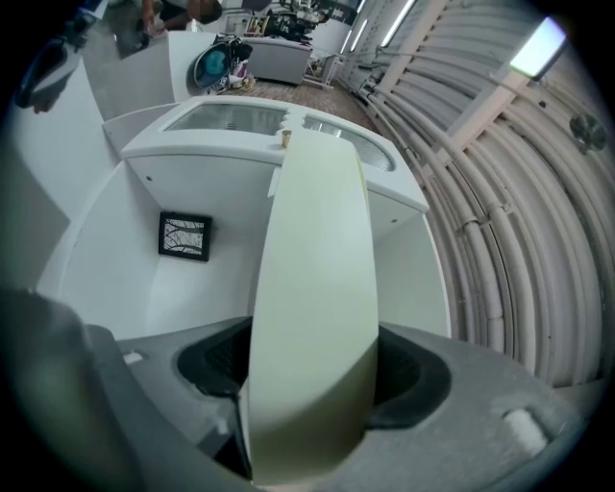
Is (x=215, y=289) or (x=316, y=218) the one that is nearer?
(x=316, y=218)

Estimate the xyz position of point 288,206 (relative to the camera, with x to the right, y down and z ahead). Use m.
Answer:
(-0.013, -0.025, 0.091)

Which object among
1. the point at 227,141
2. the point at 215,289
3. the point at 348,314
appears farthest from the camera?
the point at 215,289

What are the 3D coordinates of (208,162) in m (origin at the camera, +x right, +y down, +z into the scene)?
(-0.167, -0.137, 0.194)

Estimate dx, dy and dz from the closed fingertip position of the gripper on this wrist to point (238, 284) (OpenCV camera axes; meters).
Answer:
(-0.172, 0.049, 0.238)

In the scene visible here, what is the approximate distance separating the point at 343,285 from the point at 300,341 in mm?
35

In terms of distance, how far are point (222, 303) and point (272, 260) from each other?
34.1cm

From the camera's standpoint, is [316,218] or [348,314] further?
[316,218]

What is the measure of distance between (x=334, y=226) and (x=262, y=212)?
27.0 cm

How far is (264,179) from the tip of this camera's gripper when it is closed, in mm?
222

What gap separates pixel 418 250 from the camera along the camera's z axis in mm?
299

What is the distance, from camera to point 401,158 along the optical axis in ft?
1.183

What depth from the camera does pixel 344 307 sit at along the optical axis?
0.230 ft

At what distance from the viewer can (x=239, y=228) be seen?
38.9 cm

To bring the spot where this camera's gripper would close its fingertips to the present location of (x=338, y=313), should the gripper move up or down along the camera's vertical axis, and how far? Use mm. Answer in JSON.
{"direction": "up", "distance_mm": 19}

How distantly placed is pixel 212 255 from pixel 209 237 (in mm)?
48

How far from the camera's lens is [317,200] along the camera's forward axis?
9.5 cm

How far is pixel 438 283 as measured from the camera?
0.238m

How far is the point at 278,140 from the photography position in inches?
8.27

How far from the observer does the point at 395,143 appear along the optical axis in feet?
4.086

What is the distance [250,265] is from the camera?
14.58 inches

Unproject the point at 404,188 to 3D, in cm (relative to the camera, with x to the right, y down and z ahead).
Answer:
(20.8, -12.3, 27.3)

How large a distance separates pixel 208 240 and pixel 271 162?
0.892 ft

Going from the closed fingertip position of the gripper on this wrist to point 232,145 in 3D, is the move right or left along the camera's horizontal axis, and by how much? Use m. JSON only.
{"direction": "left", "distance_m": 0.109}

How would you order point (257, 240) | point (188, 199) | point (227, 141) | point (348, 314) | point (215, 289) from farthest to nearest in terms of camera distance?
1. point (257, 240)
2. point (215, 289)
3. point (188, 199)
4. point (227, 141)
5. point (348, 314)

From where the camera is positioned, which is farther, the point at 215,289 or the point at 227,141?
the point at 215,289

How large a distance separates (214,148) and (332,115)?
1.202 feet
